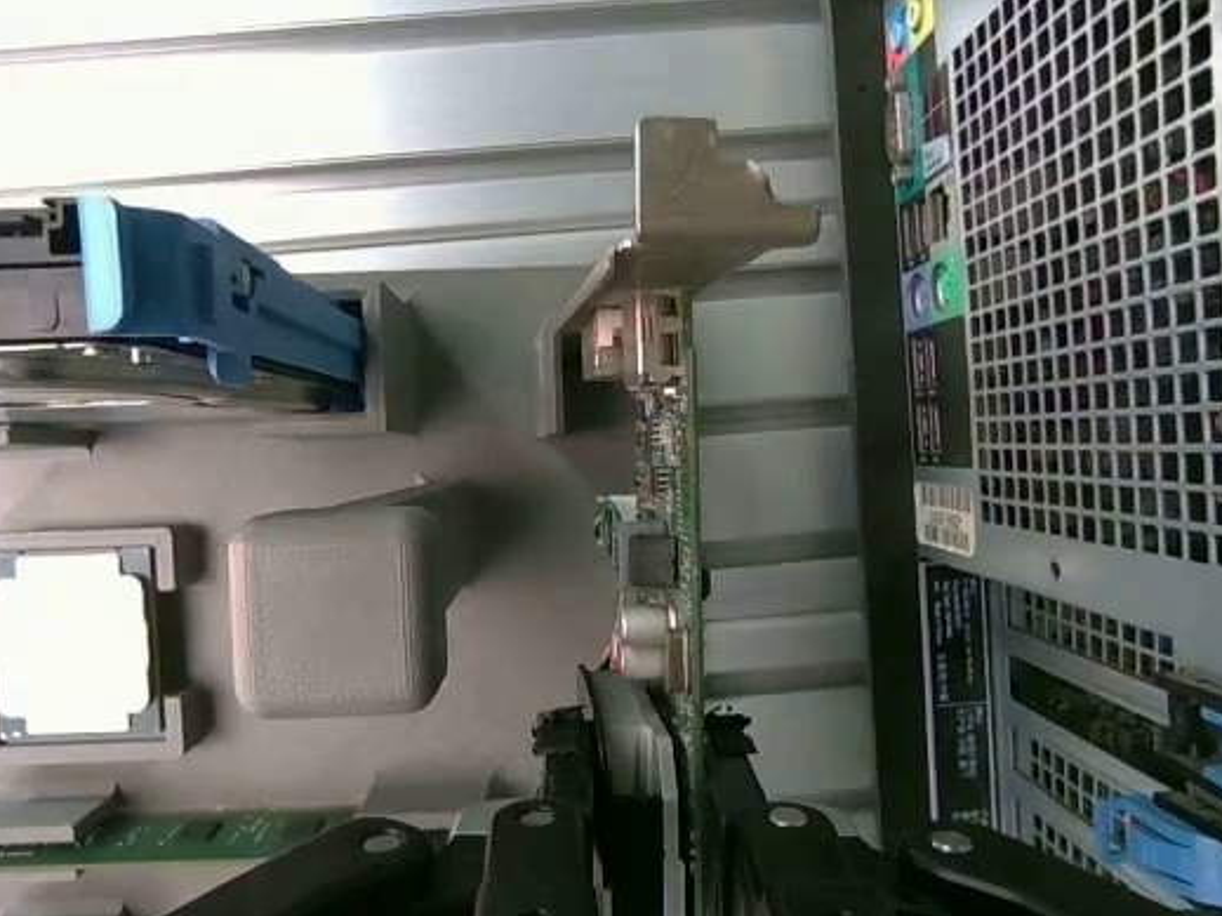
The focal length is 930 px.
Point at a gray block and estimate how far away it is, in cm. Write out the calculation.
Position in the image: (333, 608)
Edges: (231, 615), (443, 601)
Size in the image = sqrt((443 - 231)^2 + (615 - 601)^2) = 212 px
Physical size ≈ 3.0 cm
Depth = focal length * physical size / size in the image = 930 * 3.0 / 212 = 13.2 cm
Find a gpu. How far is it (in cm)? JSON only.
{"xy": [658, 540], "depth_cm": 14.7}
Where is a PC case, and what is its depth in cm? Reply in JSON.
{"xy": [1112, 304], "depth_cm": 16.1}
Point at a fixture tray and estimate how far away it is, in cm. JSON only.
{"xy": [474, 514], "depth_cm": 27.0}
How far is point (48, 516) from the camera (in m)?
0.266
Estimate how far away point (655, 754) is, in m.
0.131
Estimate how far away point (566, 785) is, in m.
0.120
